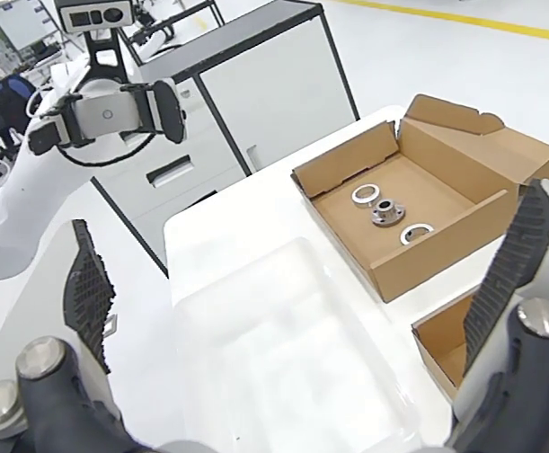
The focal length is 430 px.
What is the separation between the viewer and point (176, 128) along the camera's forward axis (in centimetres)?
40.7

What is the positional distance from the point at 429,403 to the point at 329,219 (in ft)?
1.197

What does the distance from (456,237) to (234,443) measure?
36.2 centimetres

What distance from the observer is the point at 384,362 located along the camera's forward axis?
19.53 inches

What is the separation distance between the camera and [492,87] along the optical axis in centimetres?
220.9

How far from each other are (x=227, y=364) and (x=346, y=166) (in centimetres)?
40.3

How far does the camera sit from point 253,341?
23.95 inches

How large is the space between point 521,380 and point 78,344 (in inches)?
3.20

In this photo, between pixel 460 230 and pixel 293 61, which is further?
pixel 293 61

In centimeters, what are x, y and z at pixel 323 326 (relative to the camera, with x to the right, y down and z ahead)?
(5.8, 13.4, 57.8)

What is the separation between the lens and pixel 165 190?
120.8 centimetres

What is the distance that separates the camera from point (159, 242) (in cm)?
128.4

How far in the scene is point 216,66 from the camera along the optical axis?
1058mm

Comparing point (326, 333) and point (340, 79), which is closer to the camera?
point (326, 333)

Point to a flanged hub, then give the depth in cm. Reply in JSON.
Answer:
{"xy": [384, 209], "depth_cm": 67.9}

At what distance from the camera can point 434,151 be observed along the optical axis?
27.55 inches

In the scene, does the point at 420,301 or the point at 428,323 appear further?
the point at 420,301

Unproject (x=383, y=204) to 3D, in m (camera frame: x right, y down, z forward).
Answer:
(0.170, -0.034, 0.697)
